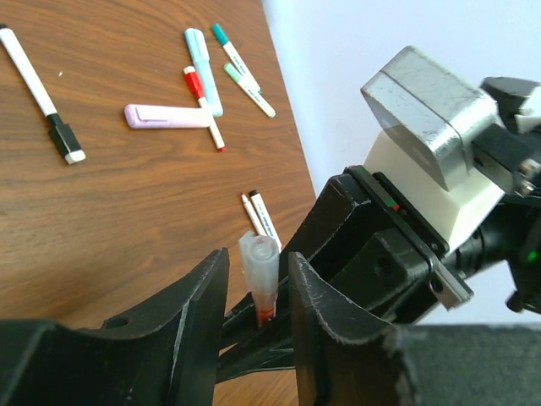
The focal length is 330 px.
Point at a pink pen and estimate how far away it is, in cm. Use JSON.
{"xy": [141, 116], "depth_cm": 32.3}
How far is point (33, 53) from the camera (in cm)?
26.5
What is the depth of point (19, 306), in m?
0.219
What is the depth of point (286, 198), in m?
0.559
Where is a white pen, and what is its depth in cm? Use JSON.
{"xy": [243, 82], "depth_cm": 51.5}
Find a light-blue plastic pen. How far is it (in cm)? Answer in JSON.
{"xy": [194, 37], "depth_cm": 42.7}
